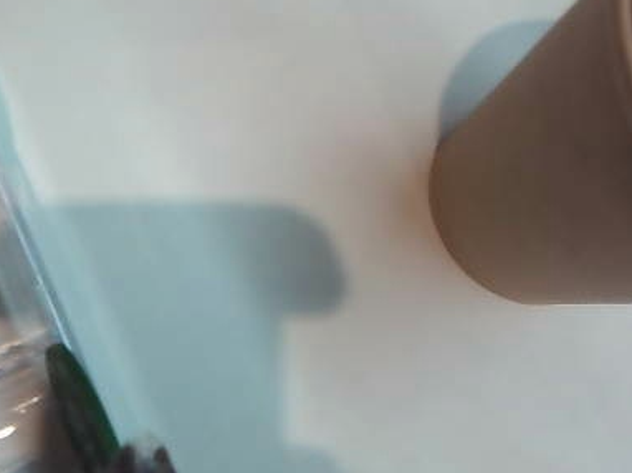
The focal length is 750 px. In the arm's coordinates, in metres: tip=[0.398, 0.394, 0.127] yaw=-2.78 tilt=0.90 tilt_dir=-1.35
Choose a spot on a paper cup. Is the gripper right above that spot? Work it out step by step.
Paper cup: at (584, 184)
Going straight down, the gripper lands at: (119, 437)
Error right in the image ≈ 0.074 m
Error up in the image ≈ 0.044 m
Image right, in the arm's axes = (cos(yaw), sin(yaw)) = (cos(-2.78), sin(-2.78)) = (-0.935, -0.354)
Image up, in the arm's axes = (-sin(yaw), cos(yaw)) = (0.354, -0.935)
Move = error right × image right + error up × image up = 0.074 × (-0.935, -0.354) + 0.044 × (0.354, -0.935) = (-0.054, -0.067) m
New position = tip + move = (0.398, 0.394) + (-0.054, -0.067) = (0.344, 0.327) m
Length of the move = √((-0.054)² + (-0.067)²) = 0.086 m
Lined up (within 0.02 m)? 0.086 ≥ 0.02, so no
